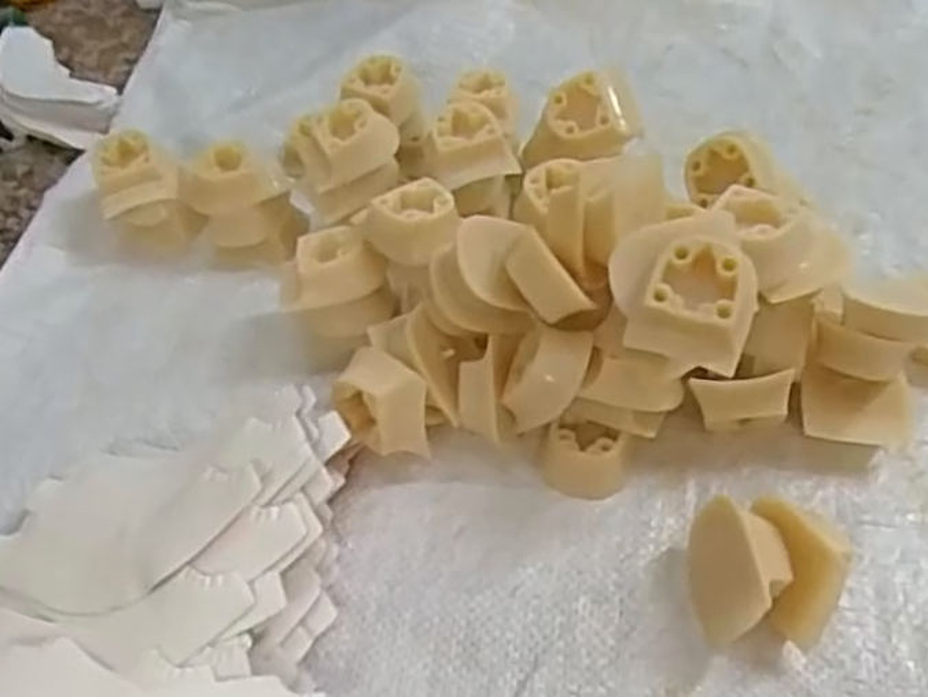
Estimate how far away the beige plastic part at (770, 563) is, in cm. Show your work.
Endpoints: (687, 571), (848, 571)
Actual span ≈ 5.5 cm
Span in pixels = 848 - 687 = 161 px
Focal length ≈ 910 px
Depth = focal length * actual span / span in pixels = 910 * 5.5 / 161 = 31.1 cm
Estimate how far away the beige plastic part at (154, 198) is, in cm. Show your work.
Endpoints: (111, 133), (169, 252)
Actual span ≈ 6.6 cm
Span in pixels = sqrt((169 - 111)^2 + (252 - 133)^2) = 132 px
Depth = focal length * actual span / span in pixels = 910 * 6.6 / 132 = 45.5 cm
